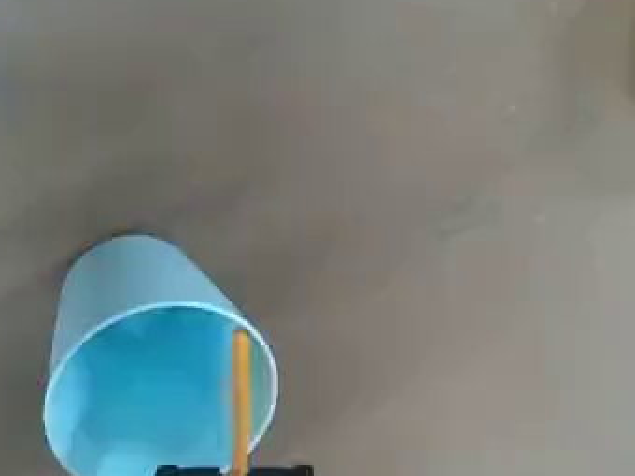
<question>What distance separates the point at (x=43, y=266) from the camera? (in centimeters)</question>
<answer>Approx. 28.5 centimeters.</answer>
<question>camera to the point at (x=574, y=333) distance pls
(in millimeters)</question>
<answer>Approx. 395 millimeters.</answer>
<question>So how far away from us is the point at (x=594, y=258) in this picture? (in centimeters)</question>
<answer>Approx. 37.9 centimeters.</answer>
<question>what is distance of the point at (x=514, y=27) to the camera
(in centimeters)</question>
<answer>Approx. 31.4 centimeters.</answer>
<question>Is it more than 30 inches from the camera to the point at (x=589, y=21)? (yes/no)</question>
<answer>No.</answer>
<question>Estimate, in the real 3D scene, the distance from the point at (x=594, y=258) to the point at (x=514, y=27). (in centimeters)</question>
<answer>Approx. 13.3 centimeters.</answer>
